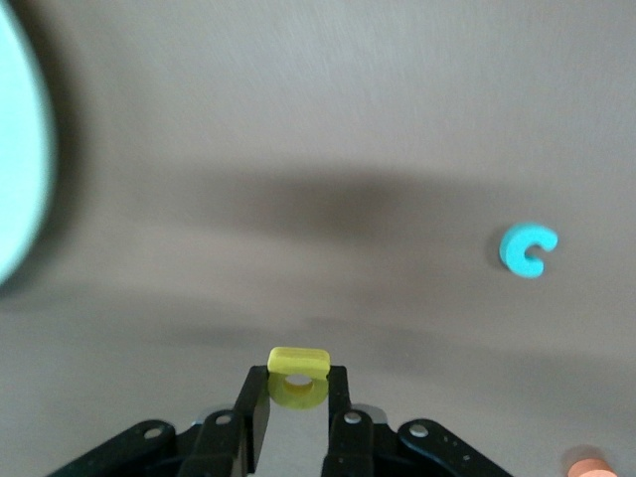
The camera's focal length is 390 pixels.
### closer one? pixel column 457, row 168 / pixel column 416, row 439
Pixel column 416, row 439

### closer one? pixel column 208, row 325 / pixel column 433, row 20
Pixel column 433, row 20

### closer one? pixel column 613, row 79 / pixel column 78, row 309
Pixel column 613, row 79

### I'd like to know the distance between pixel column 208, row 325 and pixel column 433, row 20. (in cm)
18.1 centimeters

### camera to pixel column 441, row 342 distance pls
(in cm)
20.5 centimeters

